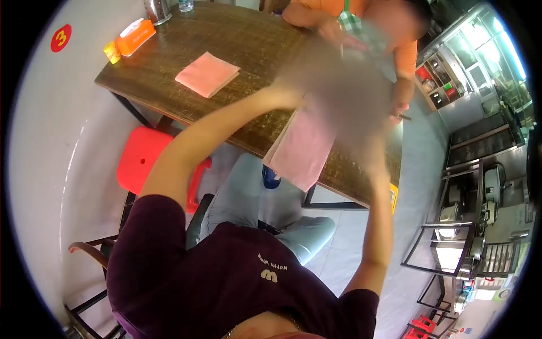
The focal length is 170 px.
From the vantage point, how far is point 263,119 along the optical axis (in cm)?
41.3

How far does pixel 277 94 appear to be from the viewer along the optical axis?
12.12 inches

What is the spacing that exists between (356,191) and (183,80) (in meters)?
0.554

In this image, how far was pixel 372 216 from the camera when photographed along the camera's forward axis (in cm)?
30.3

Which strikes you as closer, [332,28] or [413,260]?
[332,28]

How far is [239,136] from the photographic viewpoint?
393 mm

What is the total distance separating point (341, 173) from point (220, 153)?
879mm

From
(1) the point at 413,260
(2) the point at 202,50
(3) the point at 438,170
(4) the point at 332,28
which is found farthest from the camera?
(3) the point at 438,170

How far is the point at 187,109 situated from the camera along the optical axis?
0.375 meters

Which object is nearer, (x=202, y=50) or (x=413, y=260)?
(x=202, y=50)

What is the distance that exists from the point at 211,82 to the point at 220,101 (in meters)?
0.055

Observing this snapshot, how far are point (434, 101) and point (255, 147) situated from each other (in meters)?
3.299

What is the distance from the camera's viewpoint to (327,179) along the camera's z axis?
16.58 inches

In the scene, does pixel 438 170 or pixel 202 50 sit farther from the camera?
pixel 438 170

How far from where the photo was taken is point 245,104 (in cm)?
28.9

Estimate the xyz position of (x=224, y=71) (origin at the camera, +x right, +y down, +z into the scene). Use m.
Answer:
(-0.135, -0.255, 0.392)

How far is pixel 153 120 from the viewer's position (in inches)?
31.63

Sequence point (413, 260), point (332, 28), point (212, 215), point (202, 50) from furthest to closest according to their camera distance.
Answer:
point (413, 260) > point (212, 215) > point (202, 50) > point (332, 28)

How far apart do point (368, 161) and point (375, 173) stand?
0.026 meters

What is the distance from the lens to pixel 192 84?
14.82 inches

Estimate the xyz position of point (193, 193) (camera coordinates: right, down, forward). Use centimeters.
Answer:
(-52.1, 15.9, 100.5)

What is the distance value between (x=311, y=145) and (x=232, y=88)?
257mm

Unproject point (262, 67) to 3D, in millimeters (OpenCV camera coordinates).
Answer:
(-37, -294, 446)
